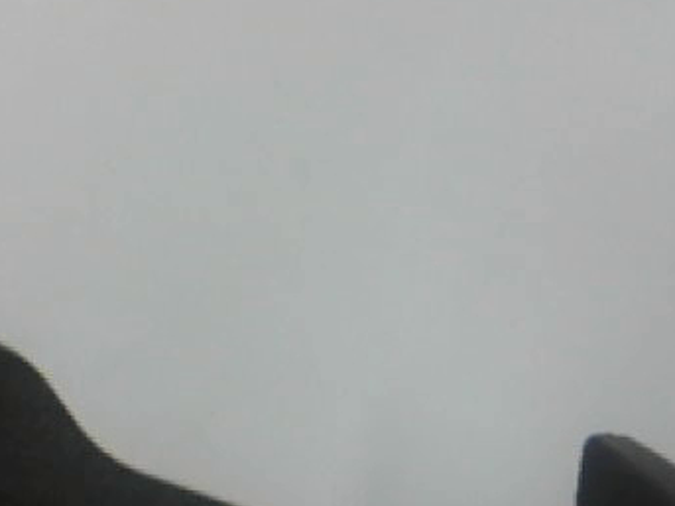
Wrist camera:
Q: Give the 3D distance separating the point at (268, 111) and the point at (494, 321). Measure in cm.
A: 10
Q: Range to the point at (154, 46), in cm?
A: 34
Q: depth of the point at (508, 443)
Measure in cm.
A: 31
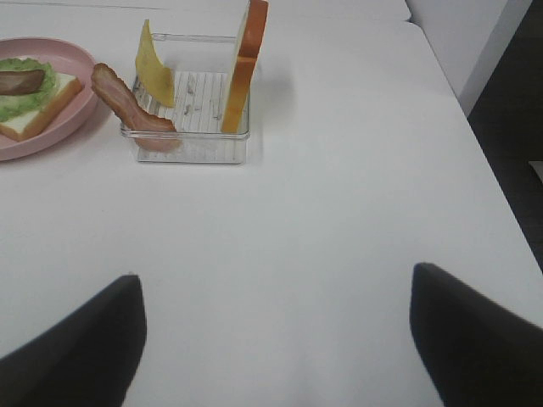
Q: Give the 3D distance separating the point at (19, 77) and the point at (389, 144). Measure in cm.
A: 44
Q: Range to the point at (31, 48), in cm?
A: 55
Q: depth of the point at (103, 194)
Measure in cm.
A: 43
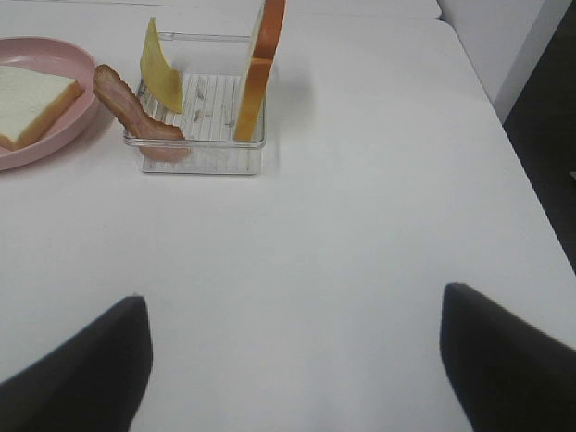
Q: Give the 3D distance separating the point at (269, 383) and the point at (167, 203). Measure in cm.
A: 19
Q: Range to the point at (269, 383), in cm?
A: 34
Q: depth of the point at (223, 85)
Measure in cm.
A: 56
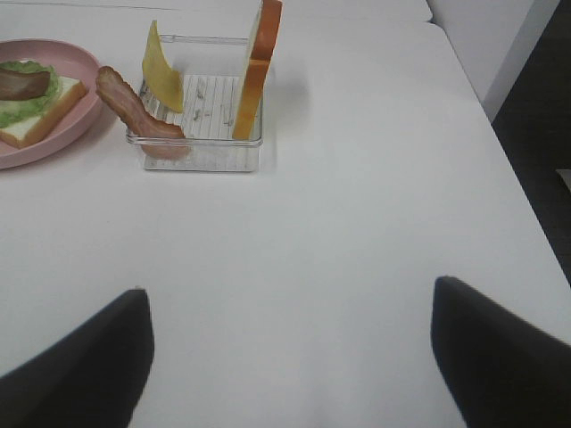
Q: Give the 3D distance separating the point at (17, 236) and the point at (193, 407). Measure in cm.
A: 22
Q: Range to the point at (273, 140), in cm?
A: 50
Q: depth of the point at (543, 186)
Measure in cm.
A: 143
